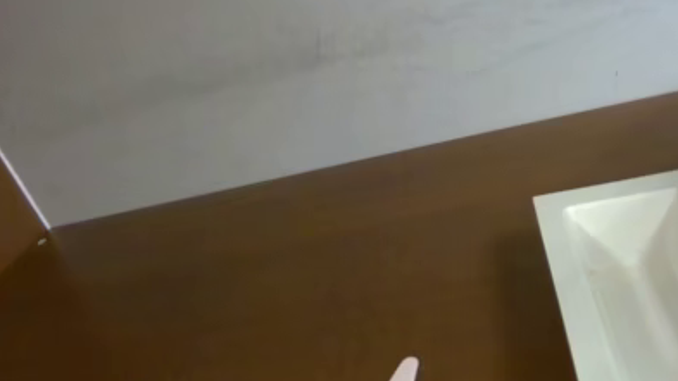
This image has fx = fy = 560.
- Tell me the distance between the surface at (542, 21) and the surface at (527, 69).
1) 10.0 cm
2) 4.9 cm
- 2
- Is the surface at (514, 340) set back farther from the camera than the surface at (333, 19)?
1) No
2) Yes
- 1
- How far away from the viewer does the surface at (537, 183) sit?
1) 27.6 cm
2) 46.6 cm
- 2
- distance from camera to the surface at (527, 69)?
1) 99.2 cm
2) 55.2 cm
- 2
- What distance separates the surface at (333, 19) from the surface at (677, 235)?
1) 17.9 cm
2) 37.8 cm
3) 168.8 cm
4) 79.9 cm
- 2
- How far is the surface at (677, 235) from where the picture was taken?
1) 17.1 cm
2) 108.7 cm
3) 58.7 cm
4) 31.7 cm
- 4
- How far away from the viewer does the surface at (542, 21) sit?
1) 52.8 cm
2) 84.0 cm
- 1
